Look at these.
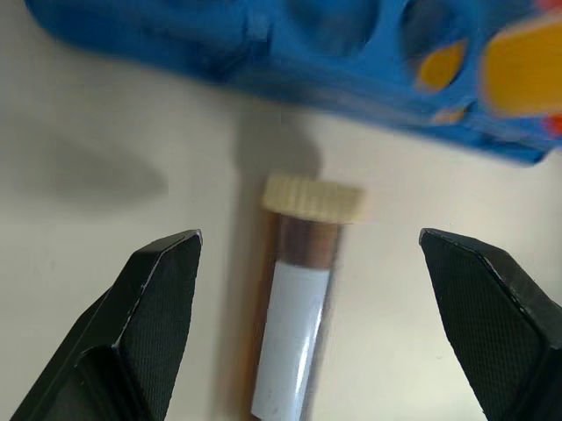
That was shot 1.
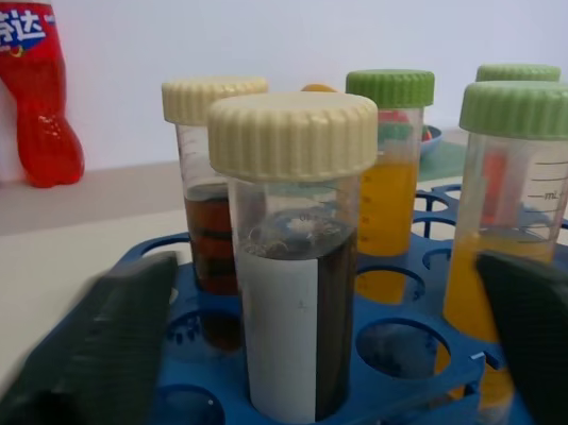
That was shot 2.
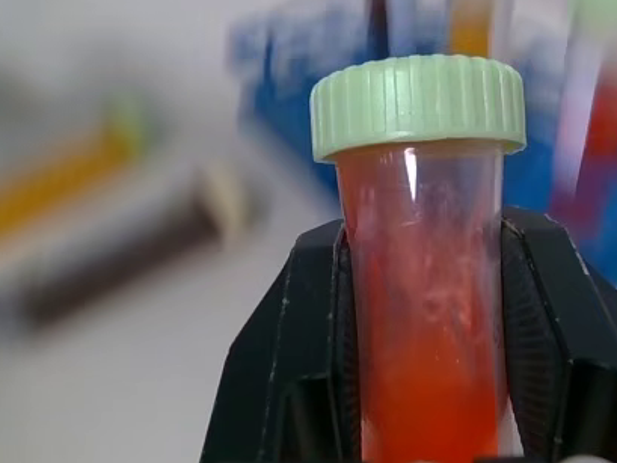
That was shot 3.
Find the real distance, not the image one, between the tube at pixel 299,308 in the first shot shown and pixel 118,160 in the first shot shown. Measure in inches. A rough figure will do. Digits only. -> 3
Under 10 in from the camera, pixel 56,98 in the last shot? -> no
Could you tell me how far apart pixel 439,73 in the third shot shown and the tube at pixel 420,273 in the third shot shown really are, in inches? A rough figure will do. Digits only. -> 1
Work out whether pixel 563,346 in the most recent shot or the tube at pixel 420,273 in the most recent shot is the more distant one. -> tube at pixel 420,273 in the most recent shot
